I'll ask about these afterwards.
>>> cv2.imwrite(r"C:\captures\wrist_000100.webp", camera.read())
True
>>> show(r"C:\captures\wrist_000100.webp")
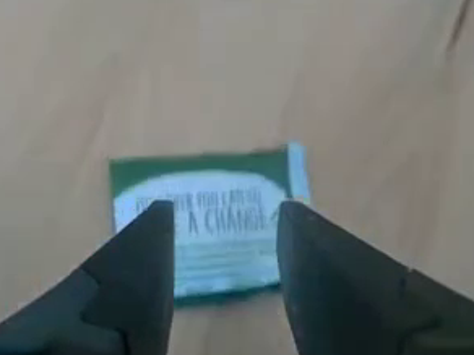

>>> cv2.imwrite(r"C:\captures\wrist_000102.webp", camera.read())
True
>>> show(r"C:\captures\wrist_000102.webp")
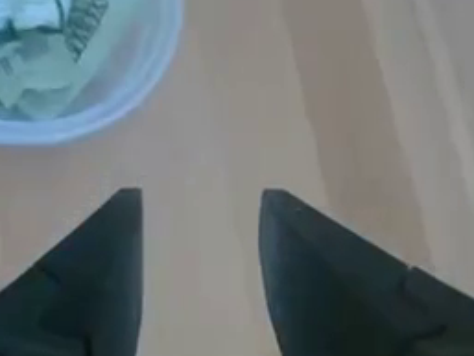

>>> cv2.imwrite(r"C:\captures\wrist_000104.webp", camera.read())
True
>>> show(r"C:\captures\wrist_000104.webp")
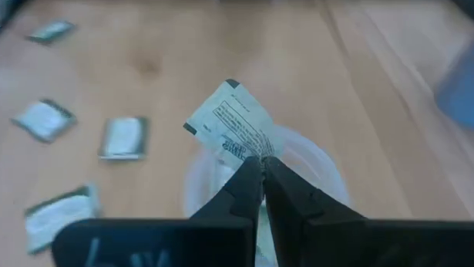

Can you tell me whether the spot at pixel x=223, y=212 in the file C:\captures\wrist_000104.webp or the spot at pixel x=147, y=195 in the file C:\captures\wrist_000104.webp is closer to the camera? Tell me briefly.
Closer: the spot at pixel x=223, y=212 in the file C:\captures\wrist_000104.webp
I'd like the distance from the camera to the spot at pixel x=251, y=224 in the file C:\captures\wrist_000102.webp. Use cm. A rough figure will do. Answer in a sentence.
Its depth is about 25 centimeters.
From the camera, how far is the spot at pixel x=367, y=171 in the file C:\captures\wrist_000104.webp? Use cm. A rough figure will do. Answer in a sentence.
The spot at pixel x=367, y=171 in the file C:\captures\wrist_000104.webp sits about 23 centimeters away.
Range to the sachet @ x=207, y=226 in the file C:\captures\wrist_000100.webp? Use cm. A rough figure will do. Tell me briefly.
Close to 13 centimeters.
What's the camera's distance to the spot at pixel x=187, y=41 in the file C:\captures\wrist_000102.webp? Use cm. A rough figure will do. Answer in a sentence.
It's 25 centimeters away.
